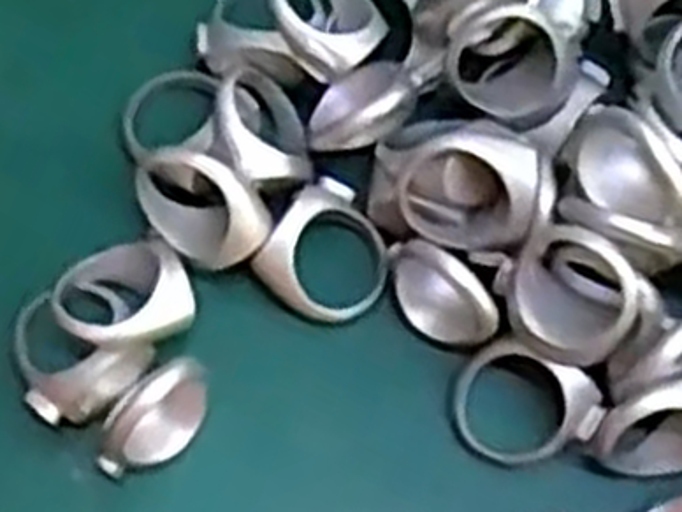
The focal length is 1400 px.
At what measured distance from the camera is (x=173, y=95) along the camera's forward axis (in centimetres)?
24.6

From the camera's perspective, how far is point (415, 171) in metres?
0.225

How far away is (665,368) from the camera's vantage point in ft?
0.719

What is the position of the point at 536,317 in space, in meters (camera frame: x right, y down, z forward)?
(0.031, 0.010, 0.223)

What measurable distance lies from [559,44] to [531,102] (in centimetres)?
1.1

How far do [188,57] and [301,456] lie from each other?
0.074 metres

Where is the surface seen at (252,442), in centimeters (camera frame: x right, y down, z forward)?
(-1.5, 3.1, 23.1)

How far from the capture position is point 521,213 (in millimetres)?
222

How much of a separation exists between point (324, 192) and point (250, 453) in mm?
45

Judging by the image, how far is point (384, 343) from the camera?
0.237m

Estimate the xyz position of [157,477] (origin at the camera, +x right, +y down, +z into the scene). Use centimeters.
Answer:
(-3.0, 3.6, 22.9)

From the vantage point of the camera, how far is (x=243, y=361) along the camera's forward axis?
0.233 m

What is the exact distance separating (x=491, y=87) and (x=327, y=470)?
71 millimetres

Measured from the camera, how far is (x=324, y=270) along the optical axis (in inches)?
9.36

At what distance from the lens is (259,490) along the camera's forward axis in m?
0.230

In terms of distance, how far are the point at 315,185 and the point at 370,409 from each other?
39mm

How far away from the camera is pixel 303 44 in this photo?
236mm
